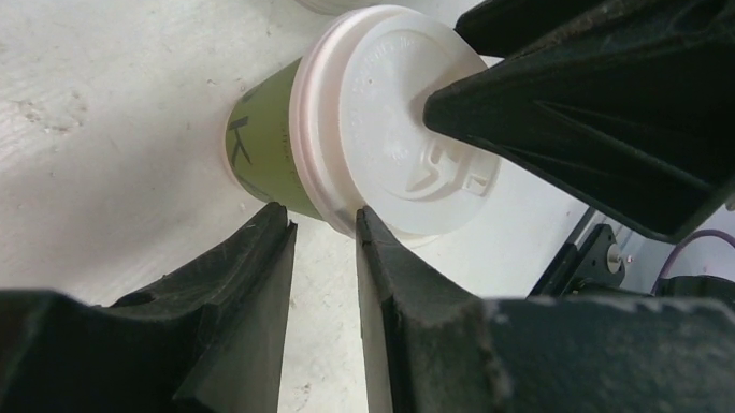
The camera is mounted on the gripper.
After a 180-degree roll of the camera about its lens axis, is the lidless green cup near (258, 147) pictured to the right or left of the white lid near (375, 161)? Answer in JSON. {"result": "right"}
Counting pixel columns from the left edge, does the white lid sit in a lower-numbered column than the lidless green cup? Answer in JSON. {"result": "no"}
